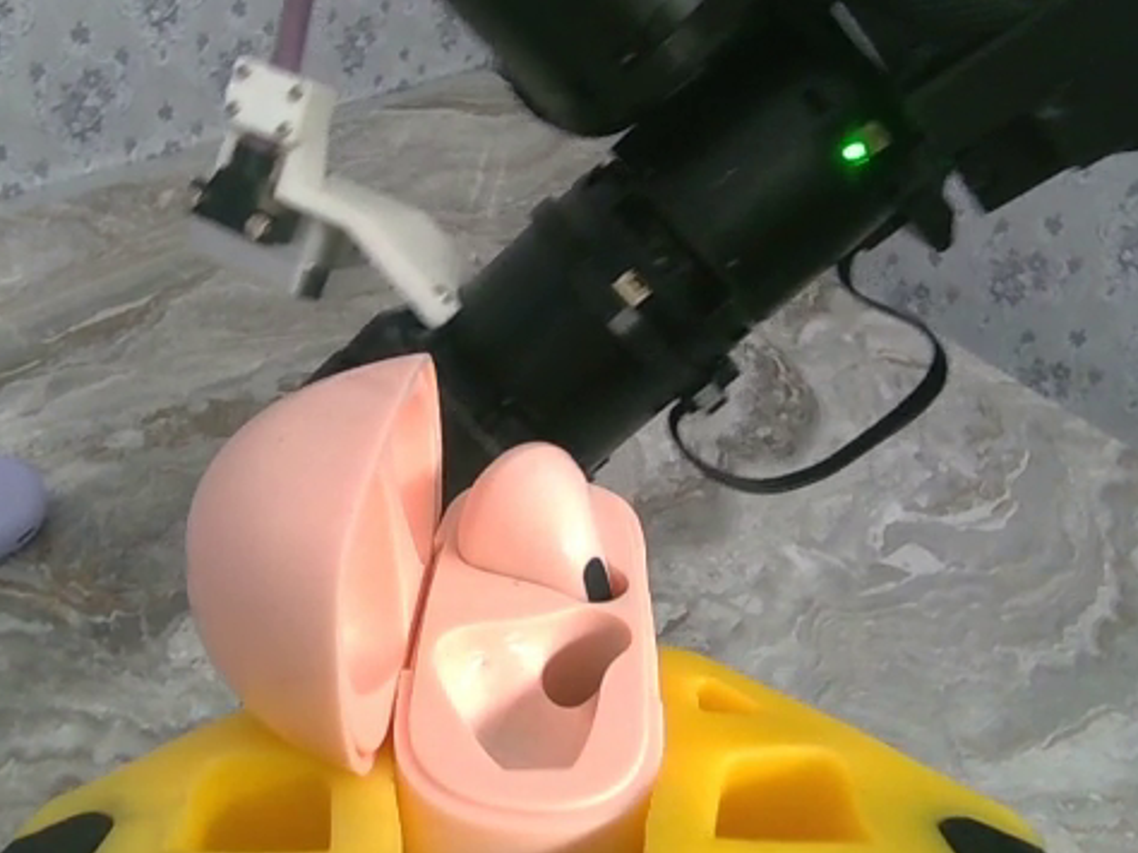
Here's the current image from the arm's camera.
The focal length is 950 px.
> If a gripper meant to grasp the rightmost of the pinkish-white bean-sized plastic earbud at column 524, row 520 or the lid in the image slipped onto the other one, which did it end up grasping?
the lid
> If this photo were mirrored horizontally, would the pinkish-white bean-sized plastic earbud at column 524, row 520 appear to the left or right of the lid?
left
